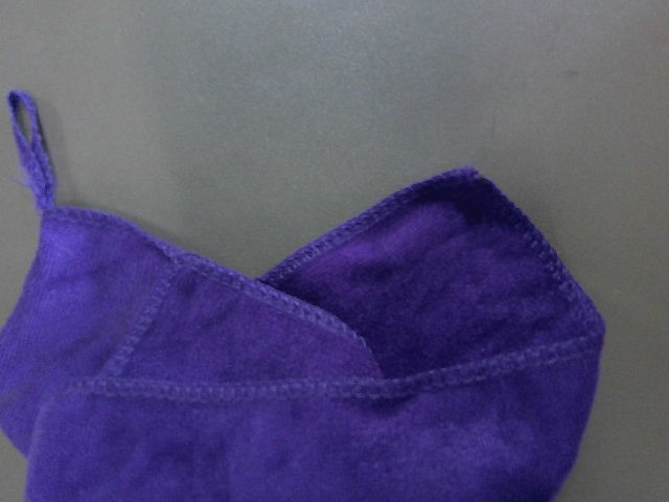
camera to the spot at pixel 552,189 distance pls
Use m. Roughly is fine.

0.17m

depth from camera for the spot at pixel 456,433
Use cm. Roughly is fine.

15cm

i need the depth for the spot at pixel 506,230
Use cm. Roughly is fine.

16cm

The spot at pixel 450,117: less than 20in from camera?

Yes

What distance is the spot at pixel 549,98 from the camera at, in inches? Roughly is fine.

7in

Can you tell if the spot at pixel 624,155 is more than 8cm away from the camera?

Yes

